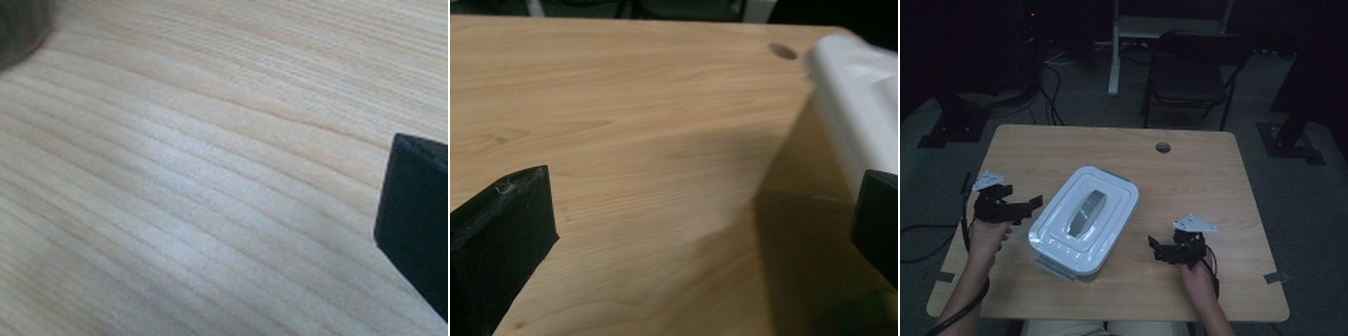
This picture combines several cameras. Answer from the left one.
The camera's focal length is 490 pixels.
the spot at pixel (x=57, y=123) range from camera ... 16 cm
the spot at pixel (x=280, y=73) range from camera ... 18 cm
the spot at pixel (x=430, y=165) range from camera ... 9 cm
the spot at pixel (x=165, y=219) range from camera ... 14 cm
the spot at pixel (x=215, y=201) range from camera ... 15 cm
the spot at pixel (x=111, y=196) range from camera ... 14 cm
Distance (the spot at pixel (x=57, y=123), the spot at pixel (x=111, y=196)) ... 4 cm
